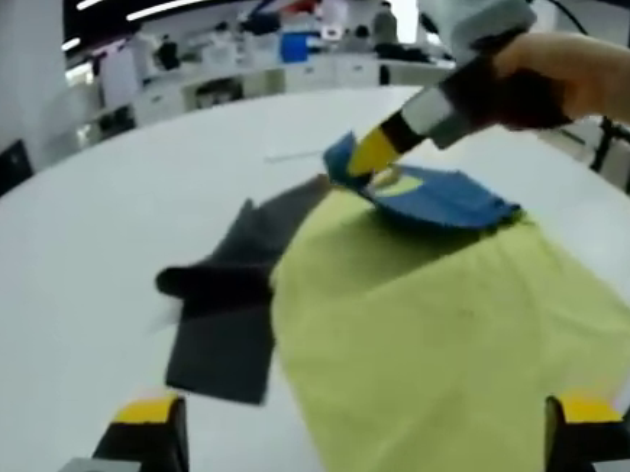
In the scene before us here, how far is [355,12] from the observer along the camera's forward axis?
15.134 ft

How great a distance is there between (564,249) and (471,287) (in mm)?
174

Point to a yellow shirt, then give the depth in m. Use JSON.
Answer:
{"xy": [454, 351], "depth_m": 0.210}

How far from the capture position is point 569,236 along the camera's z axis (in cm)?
32.0

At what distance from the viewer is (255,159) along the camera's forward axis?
535mm

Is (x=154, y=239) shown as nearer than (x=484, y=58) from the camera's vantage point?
No

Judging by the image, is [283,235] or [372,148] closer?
[372,148]

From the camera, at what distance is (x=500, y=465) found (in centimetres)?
13.1

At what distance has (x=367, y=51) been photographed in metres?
3.805

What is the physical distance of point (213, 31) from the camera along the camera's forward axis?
4698 mm

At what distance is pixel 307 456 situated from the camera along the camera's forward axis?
0.522 feet

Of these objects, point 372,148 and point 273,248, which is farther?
point 273,248

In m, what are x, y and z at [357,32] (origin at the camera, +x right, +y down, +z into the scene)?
(0.469, -2.962, 3.726)

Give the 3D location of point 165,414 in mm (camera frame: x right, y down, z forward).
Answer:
(-53, 57, 82)

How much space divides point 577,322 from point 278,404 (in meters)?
0.285

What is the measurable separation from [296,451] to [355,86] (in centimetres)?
258.7

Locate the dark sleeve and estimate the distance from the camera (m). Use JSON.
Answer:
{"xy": [228, 314], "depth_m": 0.259}

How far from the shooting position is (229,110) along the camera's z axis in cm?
88.5

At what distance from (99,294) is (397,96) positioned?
1.016m

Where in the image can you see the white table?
(48, 294)
